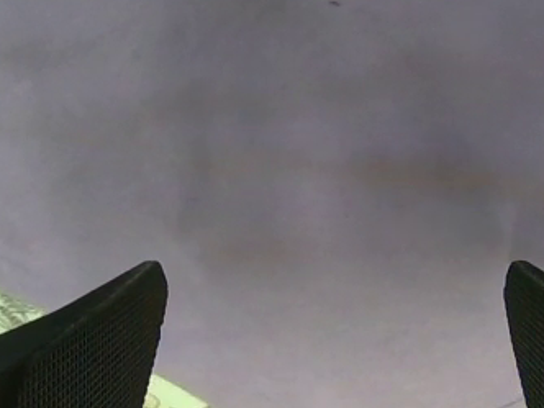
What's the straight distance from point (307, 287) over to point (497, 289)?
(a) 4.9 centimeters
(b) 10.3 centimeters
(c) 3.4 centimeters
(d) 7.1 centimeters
(a) 4.9 centimeters
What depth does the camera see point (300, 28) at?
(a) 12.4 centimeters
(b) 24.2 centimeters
(a) 12.4 centimeters
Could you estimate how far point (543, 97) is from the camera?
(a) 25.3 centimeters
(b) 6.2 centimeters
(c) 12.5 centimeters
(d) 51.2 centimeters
(c) 12.5 centimeters
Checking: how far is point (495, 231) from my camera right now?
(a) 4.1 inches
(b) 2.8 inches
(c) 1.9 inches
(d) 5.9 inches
(d) 5.9 inches
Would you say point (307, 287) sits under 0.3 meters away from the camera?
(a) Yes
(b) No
(a) Yes
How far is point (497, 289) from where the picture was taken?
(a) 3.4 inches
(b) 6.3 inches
(b) 6.3 inches
